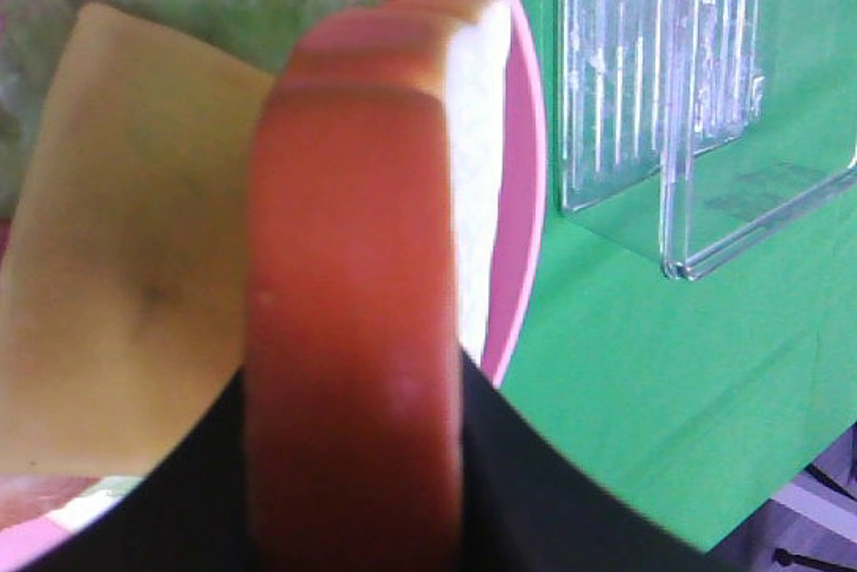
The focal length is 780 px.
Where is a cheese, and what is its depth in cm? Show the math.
Pixel: (112, 342)
Edges: (76, 473), (194, 40)
Size in the image = √((194 - 76)² + (473 - 40)²) = 449 px
Real size ≈ 7.9 cm
Distance = focal length × real size / size in the image = 780 × 7.9 / 449 = 13.7 cm
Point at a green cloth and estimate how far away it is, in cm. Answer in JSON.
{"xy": [690, 394], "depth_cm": 36.2}
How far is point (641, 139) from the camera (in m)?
0.286
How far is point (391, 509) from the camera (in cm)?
7.0
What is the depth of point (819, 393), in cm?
46.4
